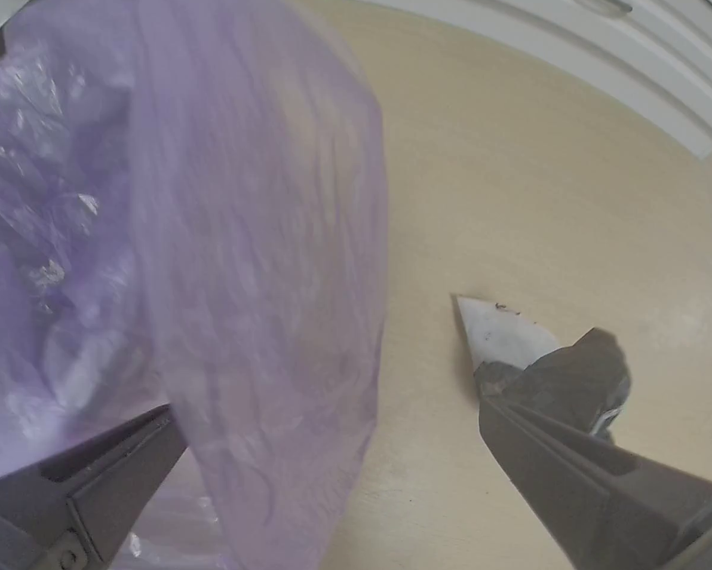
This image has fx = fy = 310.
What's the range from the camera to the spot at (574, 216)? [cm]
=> 35.6
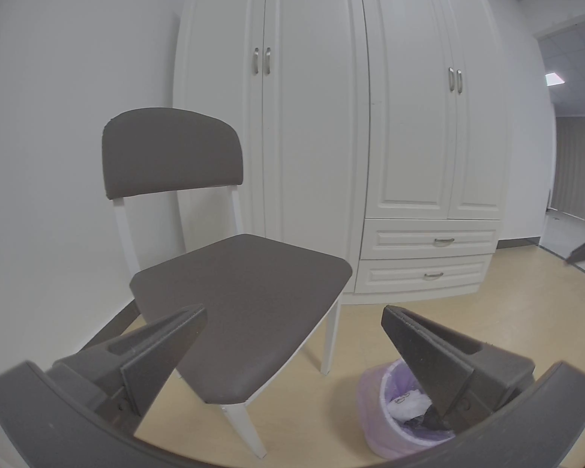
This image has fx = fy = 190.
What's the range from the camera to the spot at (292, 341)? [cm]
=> 24.6
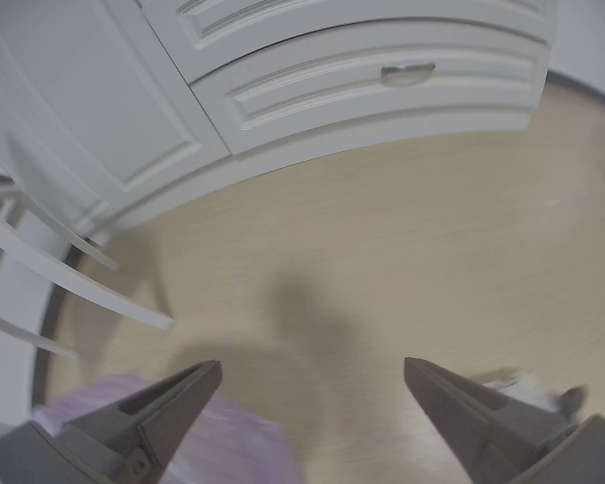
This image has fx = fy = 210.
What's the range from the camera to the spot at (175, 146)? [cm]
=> 41.2
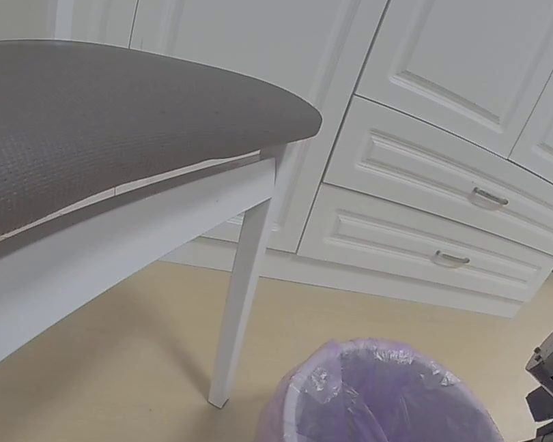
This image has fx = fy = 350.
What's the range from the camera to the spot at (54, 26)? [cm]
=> 41.3
